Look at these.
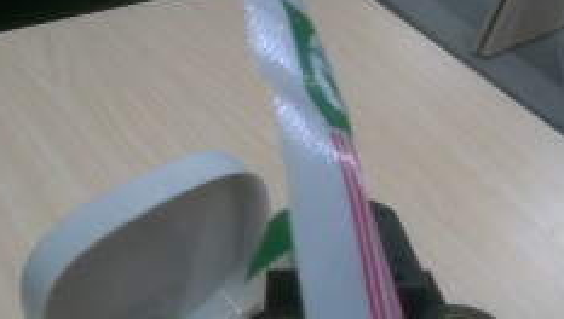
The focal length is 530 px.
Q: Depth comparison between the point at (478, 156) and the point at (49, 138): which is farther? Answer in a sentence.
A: The more distant is the point at (478, 156).
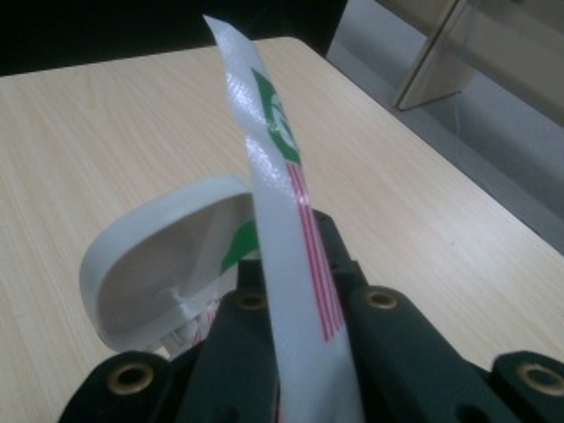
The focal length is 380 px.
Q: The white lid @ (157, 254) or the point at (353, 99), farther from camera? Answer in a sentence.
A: I'd go with the point at (353, 99).
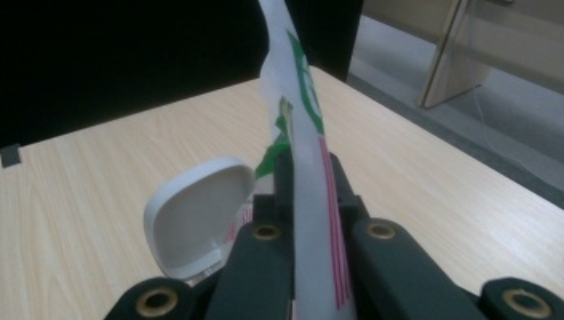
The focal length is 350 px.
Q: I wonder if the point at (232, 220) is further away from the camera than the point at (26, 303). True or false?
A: false
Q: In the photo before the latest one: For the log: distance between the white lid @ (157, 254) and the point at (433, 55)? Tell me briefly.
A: Roughly 187.0 cm.
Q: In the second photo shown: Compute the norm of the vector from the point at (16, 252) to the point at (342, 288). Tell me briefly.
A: approx 28.8 cm
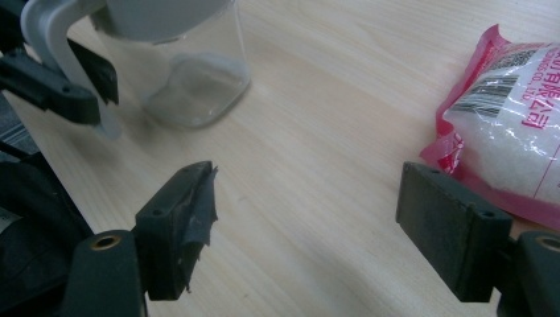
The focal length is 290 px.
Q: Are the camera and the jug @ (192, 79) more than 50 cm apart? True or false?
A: false
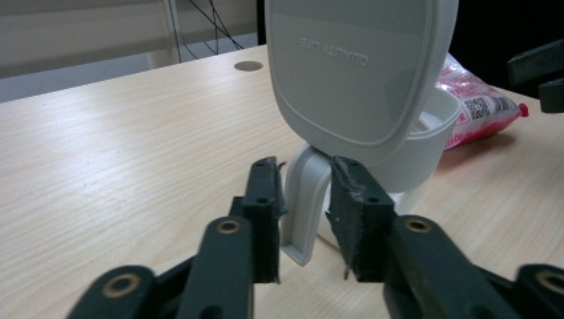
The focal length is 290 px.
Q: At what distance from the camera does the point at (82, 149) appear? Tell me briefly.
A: 29.0 cm.
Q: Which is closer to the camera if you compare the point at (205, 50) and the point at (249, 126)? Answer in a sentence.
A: It looks like the point at (249, 126) is nearer.
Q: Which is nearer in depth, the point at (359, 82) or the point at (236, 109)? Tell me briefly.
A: the point at (359, 82)
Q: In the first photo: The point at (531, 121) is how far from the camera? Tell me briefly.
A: Looks like 48.8 cm.
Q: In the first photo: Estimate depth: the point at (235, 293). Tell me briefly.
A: Somewhere near 18.6 cm.
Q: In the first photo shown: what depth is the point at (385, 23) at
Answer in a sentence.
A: Its depth is about 57.3 cm.
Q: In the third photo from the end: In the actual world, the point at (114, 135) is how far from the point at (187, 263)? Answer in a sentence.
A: They're about 35.0 cm apart.
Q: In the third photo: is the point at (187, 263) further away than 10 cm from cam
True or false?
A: true
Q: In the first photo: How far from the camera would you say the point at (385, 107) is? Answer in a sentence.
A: The depth is 46.6 cm.
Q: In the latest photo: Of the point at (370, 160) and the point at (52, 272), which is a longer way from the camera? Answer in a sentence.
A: The point at (52, 272) is the more distant one.
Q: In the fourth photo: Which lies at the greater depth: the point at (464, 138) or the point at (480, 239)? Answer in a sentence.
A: I'd go with the point at (464, 138).
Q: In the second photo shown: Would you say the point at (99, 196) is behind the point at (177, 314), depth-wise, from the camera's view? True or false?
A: true
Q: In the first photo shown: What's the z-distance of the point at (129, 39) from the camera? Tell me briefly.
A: About 47.7 cm.
